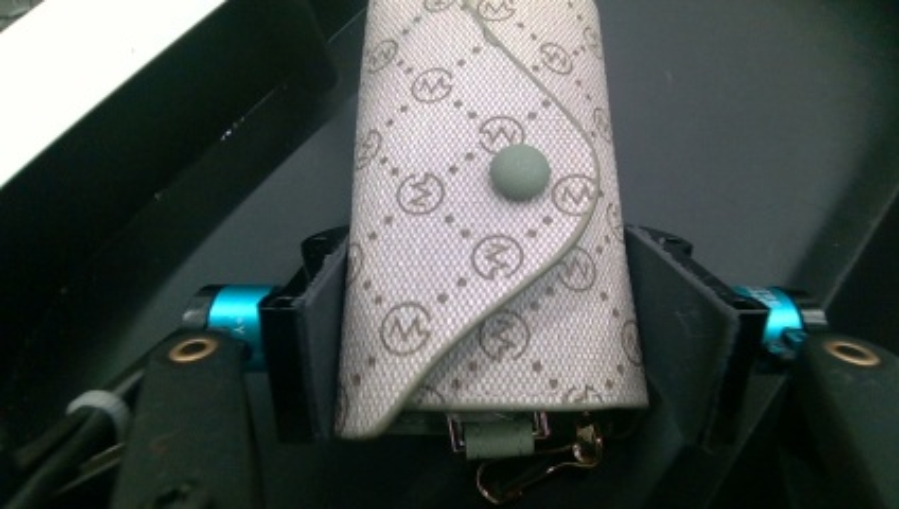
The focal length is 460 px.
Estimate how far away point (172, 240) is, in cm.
12.0
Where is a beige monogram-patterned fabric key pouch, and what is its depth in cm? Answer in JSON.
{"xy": [490, 325], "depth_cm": 7.1}
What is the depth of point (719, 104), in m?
0.124
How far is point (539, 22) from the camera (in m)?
0.089
